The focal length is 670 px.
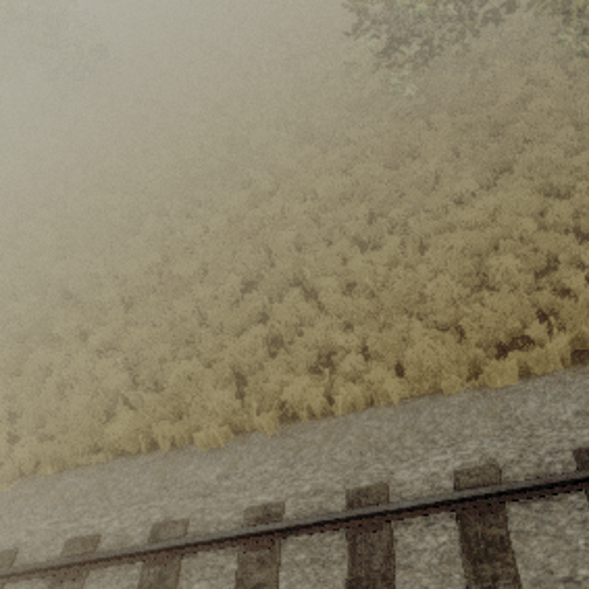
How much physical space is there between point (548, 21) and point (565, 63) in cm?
288

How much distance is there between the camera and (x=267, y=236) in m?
15.3

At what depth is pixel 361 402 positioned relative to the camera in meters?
10.0

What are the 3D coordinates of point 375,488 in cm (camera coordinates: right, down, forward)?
(102, 243, 824)

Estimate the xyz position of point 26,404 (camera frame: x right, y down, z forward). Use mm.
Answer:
(-5157, 2149, 12923)

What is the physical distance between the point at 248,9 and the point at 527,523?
3054 cm

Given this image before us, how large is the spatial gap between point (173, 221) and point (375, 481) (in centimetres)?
1107

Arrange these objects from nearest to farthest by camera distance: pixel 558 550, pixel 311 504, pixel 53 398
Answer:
1. pixel 558 550
2. pixel 311 504
3. pixel 53 398

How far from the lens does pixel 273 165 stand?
55.8 feet

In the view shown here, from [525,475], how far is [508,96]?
1070cm

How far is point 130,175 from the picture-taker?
817 inches

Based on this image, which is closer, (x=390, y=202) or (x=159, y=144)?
(x=390, y=202)

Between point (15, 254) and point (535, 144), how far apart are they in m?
14.7

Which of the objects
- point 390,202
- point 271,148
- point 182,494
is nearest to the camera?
point 182,494

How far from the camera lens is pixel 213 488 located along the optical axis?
952cm

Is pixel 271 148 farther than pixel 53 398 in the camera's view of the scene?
Yes

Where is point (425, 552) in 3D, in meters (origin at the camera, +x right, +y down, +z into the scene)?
(1.49, 2.92, 7.39)

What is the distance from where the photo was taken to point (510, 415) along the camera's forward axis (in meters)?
8.61

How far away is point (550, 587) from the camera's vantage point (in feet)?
21.6

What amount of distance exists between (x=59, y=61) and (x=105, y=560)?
2673 centimetres

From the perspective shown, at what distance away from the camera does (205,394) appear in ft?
36.4

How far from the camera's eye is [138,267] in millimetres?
16200

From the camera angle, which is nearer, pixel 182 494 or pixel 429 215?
pixel 182 494
